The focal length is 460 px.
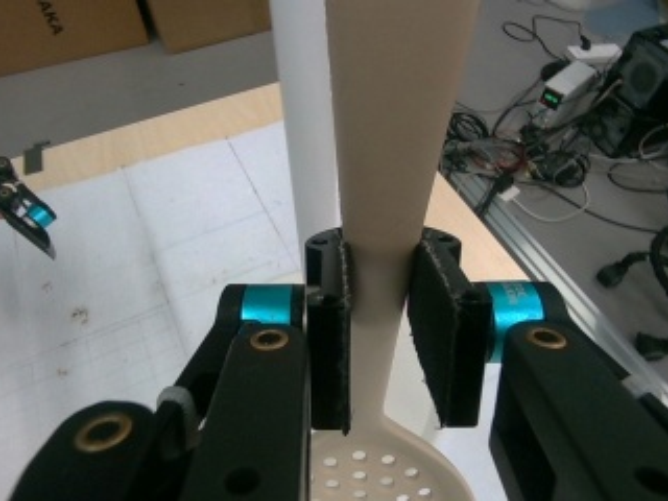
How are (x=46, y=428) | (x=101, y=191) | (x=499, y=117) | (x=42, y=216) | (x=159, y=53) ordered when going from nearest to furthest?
(x=42, y=216), (x=46, y=428), (x=101, y=191), (x=499, y=117), (x=159, y=53)

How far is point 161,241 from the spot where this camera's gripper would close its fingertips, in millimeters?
406

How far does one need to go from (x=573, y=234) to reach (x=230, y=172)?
1.141 meters

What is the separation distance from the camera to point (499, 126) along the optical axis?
5.219 ft

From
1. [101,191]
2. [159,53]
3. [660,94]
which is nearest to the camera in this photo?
[101,191]

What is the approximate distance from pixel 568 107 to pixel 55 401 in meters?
1.611

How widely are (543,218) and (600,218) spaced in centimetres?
17.1

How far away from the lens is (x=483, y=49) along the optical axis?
186.3 cm

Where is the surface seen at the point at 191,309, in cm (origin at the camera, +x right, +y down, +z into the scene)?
(-13.5, 5.6, 42.8)

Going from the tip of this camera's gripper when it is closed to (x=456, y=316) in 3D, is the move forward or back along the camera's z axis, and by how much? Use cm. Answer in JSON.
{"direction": "back", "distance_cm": 3.8}

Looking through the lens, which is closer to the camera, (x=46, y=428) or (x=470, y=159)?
(x=46, y=428)

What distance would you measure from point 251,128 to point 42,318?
33.0cm

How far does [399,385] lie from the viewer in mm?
381

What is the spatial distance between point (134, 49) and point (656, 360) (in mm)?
2033

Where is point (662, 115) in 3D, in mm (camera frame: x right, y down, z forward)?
(990, -406, 1360)

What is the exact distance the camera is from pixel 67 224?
0.482 m

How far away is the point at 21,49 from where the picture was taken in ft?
5.291

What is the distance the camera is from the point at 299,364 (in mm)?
61

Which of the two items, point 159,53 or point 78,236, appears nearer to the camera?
point 78,236

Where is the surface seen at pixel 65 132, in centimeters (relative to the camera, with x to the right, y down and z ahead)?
(-91.0, -40.1, 152.4)

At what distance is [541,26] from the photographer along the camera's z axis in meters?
1.961

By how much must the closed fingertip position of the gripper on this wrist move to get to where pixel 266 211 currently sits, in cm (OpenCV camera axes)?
(-8.2, -4.9, 38.5)

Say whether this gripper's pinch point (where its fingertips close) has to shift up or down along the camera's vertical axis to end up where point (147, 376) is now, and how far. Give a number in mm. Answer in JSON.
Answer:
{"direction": "down", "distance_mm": 103}

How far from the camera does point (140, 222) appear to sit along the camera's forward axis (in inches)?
19.10

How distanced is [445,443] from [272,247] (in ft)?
0.804

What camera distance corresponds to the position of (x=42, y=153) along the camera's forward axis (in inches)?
22.22
